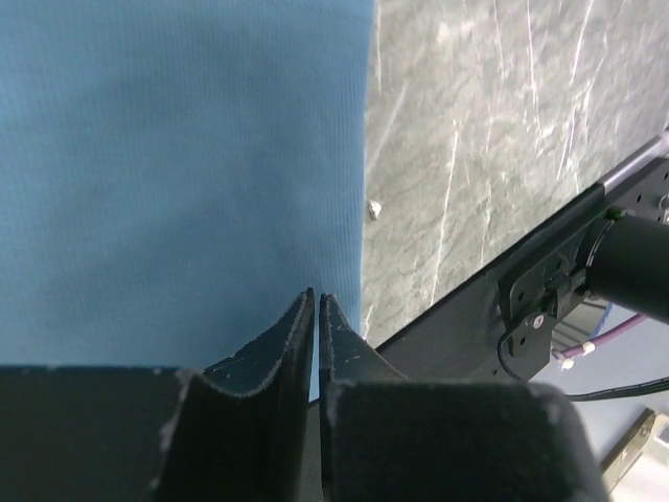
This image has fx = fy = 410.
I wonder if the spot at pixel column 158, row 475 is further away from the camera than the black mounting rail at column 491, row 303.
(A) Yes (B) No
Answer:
B
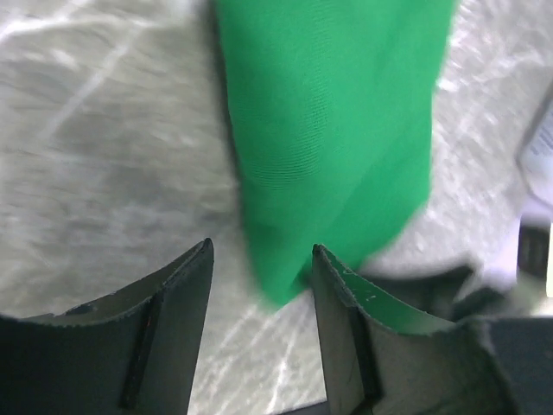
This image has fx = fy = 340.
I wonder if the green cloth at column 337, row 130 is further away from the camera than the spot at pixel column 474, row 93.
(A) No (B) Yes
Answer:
A
